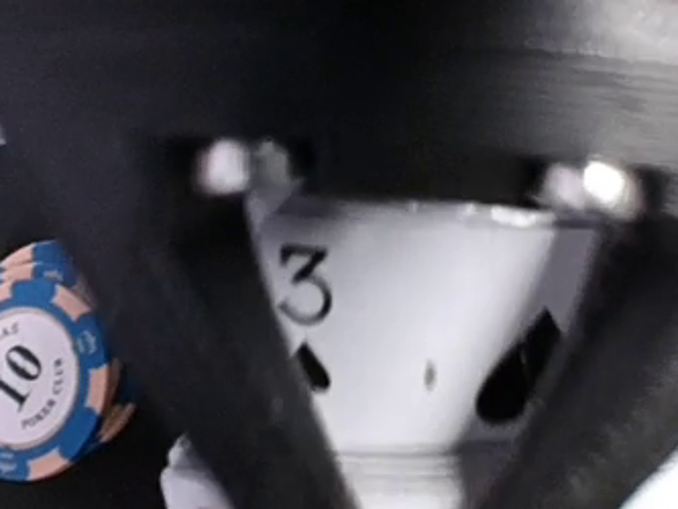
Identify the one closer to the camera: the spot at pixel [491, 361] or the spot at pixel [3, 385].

the spot at pixel [491, 361]

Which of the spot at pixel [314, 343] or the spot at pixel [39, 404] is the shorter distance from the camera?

the spot at pixel [314, 343]

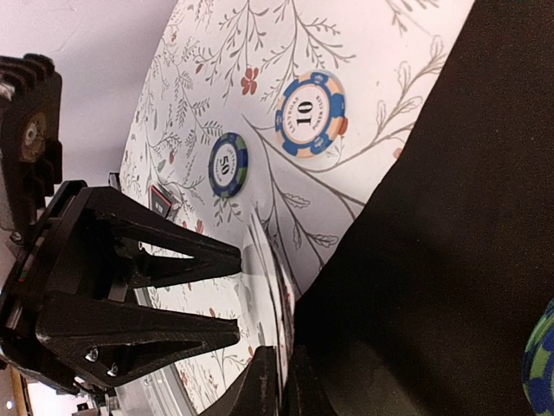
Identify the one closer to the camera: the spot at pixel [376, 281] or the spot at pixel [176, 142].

the spot at pixel [376, 281]

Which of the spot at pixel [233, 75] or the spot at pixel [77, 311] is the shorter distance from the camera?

the spot at pixel [77, 311]

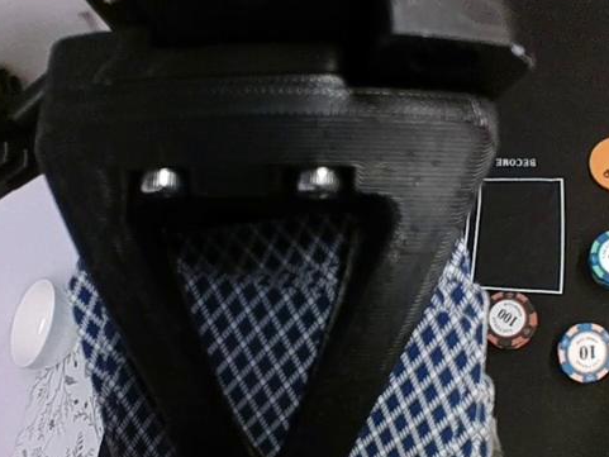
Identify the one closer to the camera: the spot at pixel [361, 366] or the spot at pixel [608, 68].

the spot at pixel [361, 366]

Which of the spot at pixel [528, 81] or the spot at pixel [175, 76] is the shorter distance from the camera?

the spot at pixel [175, 76]

